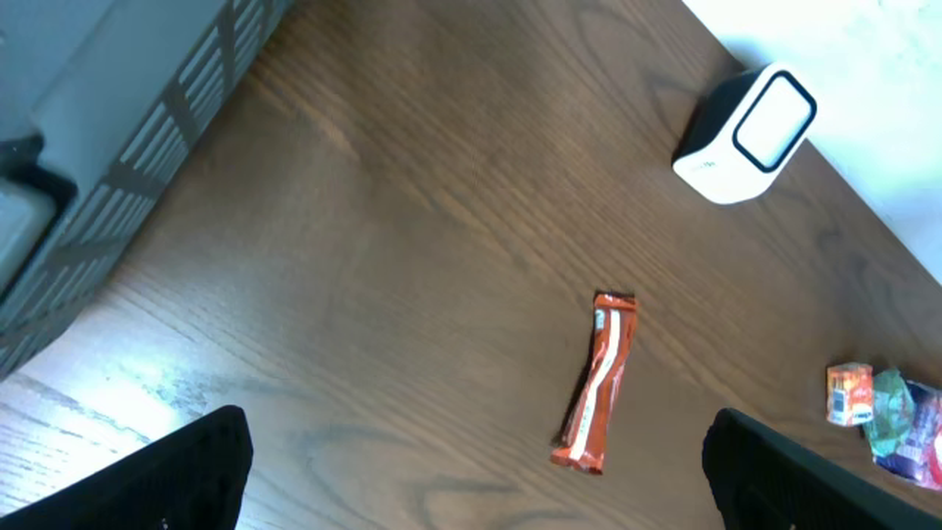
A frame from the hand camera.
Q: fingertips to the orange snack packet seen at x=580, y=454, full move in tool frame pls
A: 10.0 centimetres to the right / 28.8 centimetres down / 25.7 centimetres forward
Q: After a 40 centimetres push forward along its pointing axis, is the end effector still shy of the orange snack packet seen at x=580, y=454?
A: no
